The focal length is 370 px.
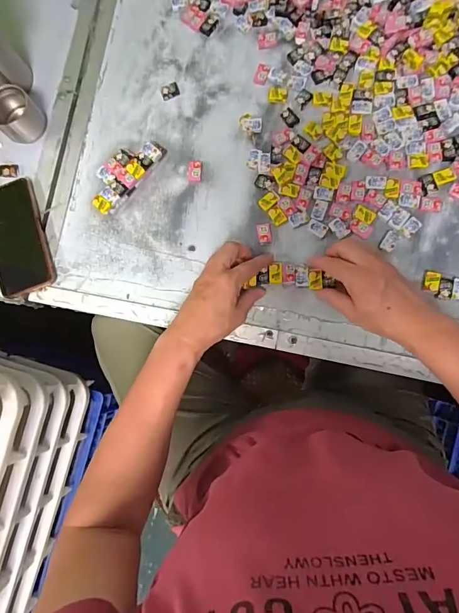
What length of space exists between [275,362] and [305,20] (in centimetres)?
51.7

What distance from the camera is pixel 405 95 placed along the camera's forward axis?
0.495 meters

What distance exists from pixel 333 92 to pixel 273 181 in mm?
148

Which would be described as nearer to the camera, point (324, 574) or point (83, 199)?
point (324, 574)

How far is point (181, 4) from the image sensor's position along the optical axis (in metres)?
0.553

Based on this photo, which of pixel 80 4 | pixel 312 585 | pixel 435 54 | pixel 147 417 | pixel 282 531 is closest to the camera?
pixel 312 585

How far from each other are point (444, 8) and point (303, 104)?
215 mm

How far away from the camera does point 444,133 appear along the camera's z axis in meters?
0.484

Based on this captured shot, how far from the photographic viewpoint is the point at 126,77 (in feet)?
1.817

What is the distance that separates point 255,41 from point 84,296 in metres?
0.437

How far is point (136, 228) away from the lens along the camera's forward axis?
529mm

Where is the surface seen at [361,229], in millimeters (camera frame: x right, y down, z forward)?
(171, -100, 484)

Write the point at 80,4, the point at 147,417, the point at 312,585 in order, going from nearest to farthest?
the point at 312,585 → the point at 147,417 → the point at 80,4

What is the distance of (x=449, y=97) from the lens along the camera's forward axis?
1.603ft

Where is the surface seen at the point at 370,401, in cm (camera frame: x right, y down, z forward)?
(19.1, 12.9, 50.7)

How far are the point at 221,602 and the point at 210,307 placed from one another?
0.888 feet

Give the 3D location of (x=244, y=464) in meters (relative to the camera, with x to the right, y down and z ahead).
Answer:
(0.014, 0.143, 0.337)

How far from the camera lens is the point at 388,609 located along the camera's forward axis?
198mm

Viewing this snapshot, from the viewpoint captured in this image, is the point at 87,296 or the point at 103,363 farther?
the point at 103,363

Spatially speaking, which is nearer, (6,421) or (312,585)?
(312,585)

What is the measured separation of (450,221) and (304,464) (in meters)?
0.365

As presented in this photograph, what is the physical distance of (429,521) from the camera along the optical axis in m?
0.246

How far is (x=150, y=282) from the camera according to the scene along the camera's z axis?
521mm
